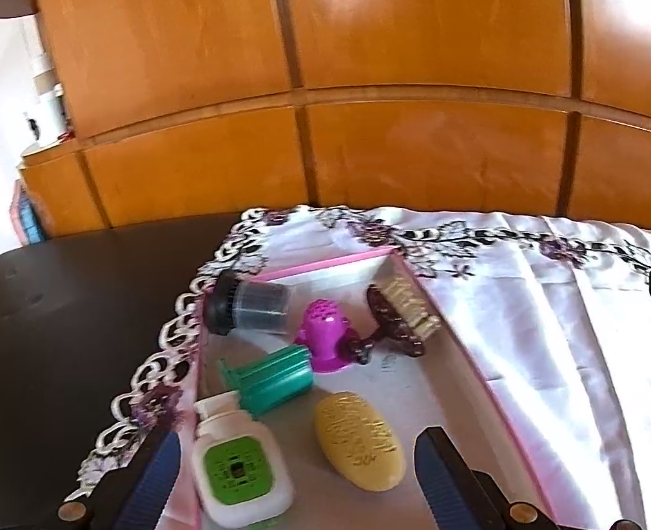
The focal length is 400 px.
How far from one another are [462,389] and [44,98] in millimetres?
889

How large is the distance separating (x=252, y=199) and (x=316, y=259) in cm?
21.8

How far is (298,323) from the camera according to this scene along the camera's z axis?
34.6cm

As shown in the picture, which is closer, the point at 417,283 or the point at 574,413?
the point at 574,413

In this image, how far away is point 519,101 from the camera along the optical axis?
463 mm

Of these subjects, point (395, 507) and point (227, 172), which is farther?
point (227, 172)

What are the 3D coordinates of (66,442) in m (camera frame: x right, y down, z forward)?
(-0.220, 0.144, 0.258)

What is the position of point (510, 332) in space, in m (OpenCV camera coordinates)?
(0.162, 0.053, 0.316)

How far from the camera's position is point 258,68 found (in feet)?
1.60

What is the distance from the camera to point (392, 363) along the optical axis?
0.972 ft

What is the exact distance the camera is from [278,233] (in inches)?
19.46

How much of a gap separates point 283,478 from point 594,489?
0.672 feet

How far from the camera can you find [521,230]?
18.05 inches

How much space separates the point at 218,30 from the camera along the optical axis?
0.46 metres

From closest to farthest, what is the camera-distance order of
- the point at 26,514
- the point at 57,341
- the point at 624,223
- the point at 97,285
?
1. the point at 26,514
2. the point at 57,341
3. the point at 97,285
4. the point at 624,223

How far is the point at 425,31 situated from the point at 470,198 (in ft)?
0.81

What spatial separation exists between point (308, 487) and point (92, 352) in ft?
0.91

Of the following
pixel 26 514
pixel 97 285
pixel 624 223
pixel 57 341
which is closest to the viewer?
pixel 26 514

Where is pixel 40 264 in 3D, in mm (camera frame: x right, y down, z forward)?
(-502, -20, 573)

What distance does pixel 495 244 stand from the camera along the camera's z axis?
0.43 meters

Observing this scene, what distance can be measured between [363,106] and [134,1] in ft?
1.20

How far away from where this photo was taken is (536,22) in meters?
0.39

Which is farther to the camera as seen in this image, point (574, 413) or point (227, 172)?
point (227, 172)
